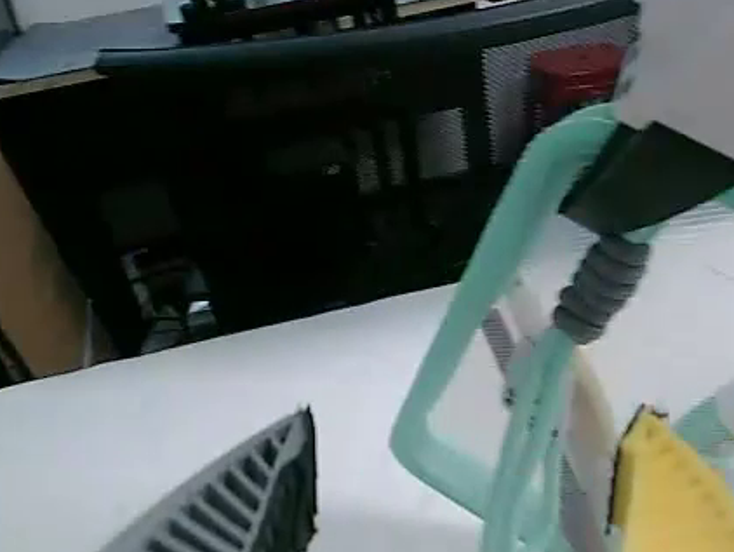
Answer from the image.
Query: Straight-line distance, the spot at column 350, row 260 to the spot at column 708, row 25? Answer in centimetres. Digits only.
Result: 59.4
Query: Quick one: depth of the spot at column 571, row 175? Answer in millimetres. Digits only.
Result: 207
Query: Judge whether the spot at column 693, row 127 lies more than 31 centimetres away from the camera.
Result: nope
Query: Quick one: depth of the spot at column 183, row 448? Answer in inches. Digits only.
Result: 18.8
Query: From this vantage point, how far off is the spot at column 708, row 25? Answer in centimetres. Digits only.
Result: 14.7
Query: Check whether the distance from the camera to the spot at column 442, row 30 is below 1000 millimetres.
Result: yep
